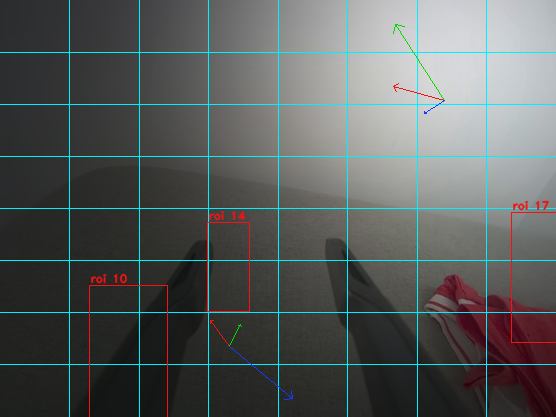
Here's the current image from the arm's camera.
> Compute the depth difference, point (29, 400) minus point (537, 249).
-0.198 meters
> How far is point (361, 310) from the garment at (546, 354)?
0.223 meters
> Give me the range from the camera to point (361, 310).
0.072 meters
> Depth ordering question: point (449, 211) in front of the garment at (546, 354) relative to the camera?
no
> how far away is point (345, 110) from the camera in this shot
0.585 meters
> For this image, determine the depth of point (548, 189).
0.701 meters
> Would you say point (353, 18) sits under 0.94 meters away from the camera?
yes
